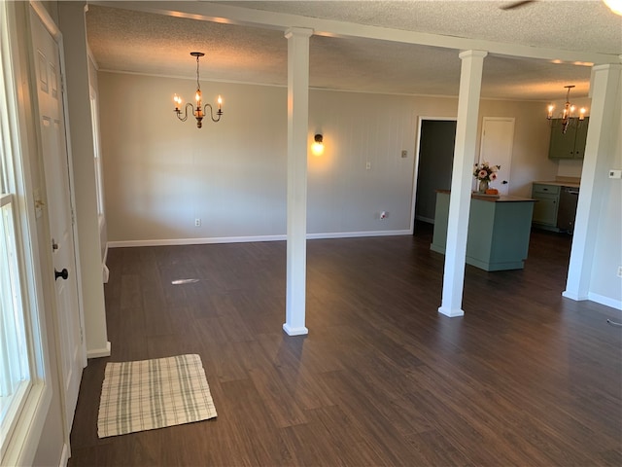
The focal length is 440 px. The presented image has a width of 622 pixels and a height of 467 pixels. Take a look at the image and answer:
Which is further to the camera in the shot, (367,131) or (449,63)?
(367,131)

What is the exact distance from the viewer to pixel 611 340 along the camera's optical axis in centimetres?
362

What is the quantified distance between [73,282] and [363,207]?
5.53 m

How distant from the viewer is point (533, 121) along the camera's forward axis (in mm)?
8414

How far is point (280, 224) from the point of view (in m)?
7.18

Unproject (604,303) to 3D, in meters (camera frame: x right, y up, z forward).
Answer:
(2.99, -0.71, 4.50)

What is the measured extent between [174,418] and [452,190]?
9.59 feet

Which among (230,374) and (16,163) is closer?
(16,163)

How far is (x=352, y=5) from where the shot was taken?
287 centimetres

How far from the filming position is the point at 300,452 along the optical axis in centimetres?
219

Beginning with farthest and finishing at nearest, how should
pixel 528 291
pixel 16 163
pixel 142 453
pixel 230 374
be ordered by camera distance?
pixel 528 291
pixel 230 374
pixel 142 453
pixel 16 163

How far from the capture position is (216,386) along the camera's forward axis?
2766 millimetres

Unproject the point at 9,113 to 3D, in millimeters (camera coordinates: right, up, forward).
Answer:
(-1021, 406, 1491)

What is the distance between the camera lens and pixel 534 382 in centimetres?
290

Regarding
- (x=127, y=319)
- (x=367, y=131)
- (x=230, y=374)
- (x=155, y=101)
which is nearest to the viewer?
(x=230, y=374)

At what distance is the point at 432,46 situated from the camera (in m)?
3.56

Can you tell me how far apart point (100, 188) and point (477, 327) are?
4.83 metres

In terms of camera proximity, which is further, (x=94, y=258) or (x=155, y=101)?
(x=155, y=101)

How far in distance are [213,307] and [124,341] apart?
36.0 inches

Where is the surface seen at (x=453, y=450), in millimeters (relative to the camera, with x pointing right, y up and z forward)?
(718, -1095, 2223)

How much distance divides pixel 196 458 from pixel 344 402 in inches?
35.7

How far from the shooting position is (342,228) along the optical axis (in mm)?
7637

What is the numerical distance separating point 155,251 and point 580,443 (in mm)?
5347
